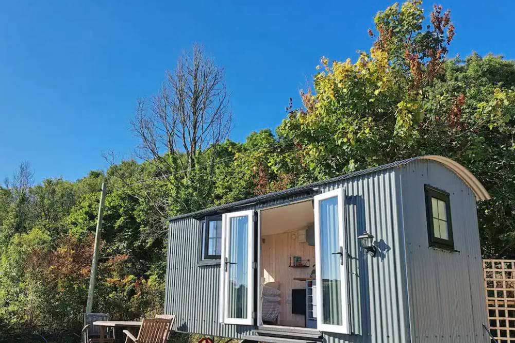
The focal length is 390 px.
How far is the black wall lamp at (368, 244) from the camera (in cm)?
463.3
